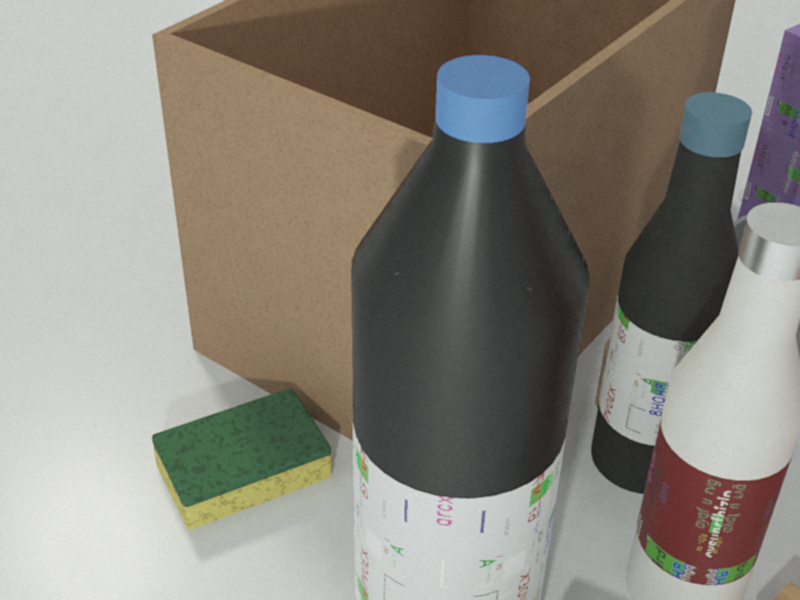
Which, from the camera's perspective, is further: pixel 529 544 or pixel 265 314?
pixel 265 314

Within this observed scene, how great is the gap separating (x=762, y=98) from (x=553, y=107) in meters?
0.523

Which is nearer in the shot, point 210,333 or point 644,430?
point 644,430

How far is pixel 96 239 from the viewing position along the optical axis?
2.687ft

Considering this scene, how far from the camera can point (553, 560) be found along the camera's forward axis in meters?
0.601

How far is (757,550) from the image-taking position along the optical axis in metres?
0.540

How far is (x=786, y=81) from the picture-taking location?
0.732m

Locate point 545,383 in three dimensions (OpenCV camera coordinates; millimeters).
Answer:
(52, 30, 406)

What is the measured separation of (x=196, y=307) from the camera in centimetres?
69.9

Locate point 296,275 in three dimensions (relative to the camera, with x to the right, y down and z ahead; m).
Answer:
(-0.057, -0.013, 0.618)

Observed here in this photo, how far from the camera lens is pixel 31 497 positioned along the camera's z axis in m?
0.629

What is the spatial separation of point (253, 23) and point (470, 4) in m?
0.234

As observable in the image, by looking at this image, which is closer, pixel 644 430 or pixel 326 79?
pixel 644 430

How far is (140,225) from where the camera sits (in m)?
0.834

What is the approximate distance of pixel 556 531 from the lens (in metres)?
0.617

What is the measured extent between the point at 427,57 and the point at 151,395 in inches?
12.22

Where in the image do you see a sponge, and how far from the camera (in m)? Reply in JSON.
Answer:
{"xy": [241, 457], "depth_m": 0.621}

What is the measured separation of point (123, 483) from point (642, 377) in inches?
11.59
